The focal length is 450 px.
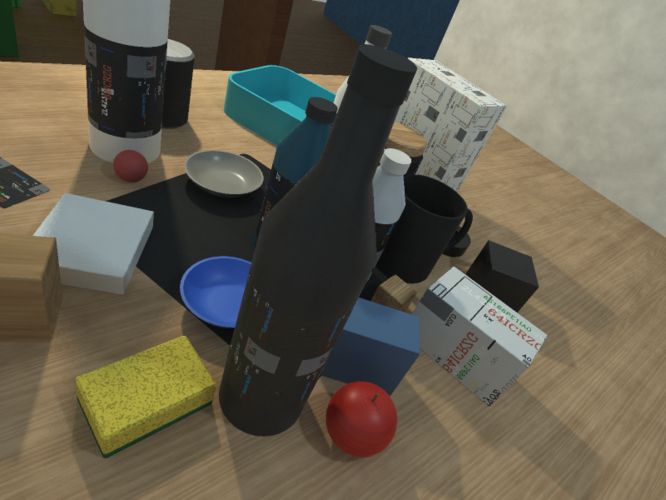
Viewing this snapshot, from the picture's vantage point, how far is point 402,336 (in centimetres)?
40.2

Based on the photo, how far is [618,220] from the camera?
3.128 ft

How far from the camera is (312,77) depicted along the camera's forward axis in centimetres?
103.7

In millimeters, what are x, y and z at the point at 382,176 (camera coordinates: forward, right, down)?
(463, 51, -76)

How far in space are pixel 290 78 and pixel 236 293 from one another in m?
0.543

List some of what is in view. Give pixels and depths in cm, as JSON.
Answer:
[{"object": "sponge", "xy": [144, 394], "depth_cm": 33.4}, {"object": "bowl", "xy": [223, 172], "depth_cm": 63.0}, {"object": "box", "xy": [96, 241], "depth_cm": 43.9}]

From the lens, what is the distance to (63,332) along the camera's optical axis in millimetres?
385

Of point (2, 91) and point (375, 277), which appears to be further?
point (2, 91)

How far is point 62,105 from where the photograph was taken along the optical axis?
25.28 inches

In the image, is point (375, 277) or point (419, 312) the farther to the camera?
point (375, 277)

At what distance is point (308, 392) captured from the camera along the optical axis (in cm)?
34.9

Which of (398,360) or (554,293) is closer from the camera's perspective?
(398,360)

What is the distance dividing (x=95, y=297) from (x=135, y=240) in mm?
68

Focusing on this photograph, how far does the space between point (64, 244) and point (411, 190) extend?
400 millimetres

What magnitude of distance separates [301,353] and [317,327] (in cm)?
2.8

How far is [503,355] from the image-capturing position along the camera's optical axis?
1.422 ft

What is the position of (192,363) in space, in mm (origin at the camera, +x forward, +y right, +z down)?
(365, -115, 93)

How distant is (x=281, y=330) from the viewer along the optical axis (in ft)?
0.932
